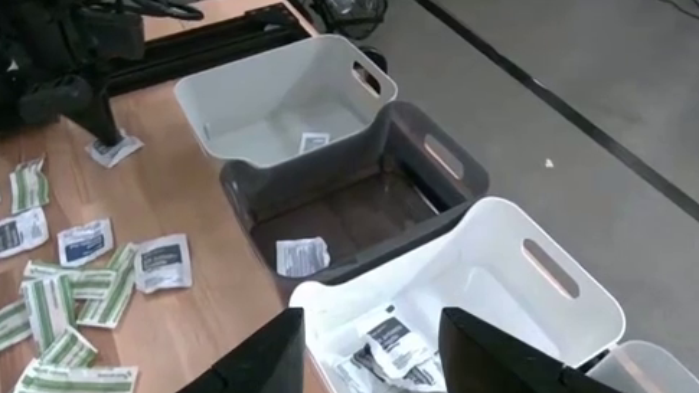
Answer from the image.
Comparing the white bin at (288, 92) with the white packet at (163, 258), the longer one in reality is the white bin.
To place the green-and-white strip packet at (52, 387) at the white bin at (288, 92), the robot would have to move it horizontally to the right in the image.
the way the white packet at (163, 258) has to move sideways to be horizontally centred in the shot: right.
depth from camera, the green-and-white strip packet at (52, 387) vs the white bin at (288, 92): closer
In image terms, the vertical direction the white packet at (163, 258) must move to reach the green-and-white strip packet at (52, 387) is down.
